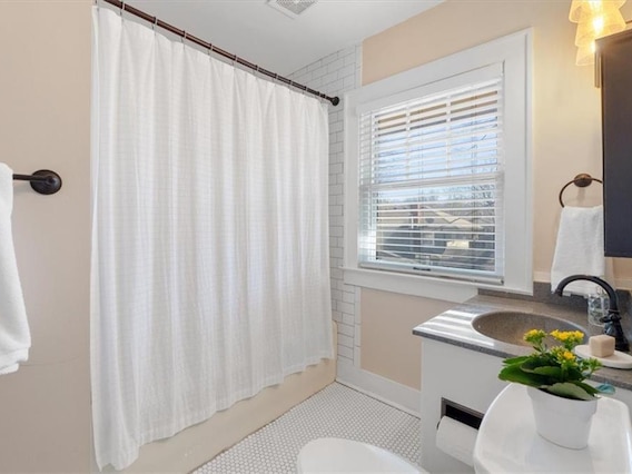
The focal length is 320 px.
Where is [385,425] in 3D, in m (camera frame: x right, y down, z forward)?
(0.41, 1.12, 1.90)

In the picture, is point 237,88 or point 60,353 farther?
point 237,88

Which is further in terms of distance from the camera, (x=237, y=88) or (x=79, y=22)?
(x=237, y=88)

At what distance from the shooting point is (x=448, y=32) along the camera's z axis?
1.83 m

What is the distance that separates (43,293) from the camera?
778 millimetres

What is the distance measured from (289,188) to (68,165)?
51.1 inches

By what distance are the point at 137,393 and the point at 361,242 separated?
62.4 inches

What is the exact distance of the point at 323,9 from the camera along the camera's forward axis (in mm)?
1861

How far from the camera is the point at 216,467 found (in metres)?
1.55

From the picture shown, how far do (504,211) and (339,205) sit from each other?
1.07 meters

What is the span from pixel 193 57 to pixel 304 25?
870mm

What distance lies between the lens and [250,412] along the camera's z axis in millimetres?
1795

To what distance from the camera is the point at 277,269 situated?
6.29 feet

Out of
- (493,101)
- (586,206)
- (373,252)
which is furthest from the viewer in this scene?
(373,252)

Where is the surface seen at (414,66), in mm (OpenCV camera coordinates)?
(599, -1048, 1971)

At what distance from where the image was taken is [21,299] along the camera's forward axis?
646 mm

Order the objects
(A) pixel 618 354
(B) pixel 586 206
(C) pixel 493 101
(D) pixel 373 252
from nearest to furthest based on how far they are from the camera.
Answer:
(A) pixel 618 354
(B) pixel 586 206
(C) pixel 493 101
(D) pixel 373 252

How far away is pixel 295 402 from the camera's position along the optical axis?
2.08 m

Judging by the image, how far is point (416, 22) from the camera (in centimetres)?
195

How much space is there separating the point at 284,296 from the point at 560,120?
166 cm

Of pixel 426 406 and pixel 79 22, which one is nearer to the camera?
pixel 79 22

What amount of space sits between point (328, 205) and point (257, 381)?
130 centimetres

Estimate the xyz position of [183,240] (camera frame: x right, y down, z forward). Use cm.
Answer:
(-64, 2, 148)
